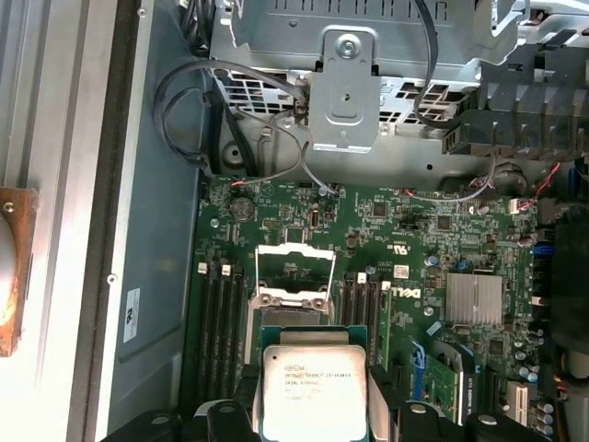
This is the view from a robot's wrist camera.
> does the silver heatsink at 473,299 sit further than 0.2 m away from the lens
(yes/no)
yes
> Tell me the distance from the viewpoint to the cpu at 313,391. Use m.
0.146 m
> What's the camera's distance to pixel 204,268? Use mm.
310 mm
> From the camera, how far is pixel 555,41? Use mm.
252 mm
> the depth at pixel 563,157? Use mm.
269 mm
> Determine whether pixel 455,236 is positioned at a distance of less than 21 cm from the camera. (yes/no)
no
